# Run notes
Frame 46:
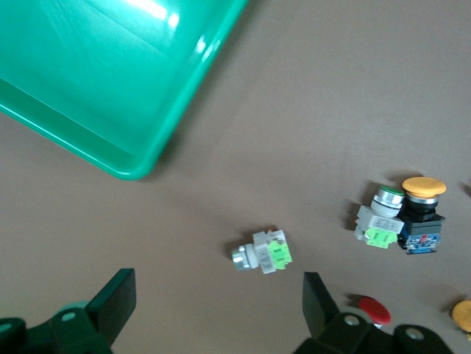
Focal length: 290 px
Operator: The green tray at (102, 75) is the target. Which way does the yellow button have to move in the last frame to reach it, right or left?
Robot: left
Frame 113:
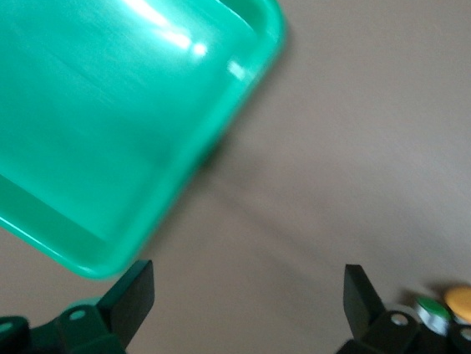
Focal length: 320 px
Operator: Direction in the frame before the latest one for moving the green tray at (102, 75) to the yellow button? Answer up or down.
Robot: down
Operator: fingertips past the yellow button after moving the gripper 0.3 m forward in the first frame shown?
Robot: yes
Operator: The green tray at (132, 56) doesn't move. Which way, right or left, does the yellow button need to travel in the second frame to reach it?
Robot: left
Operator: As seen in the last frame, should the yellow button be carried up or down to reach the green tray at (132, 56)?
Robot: up
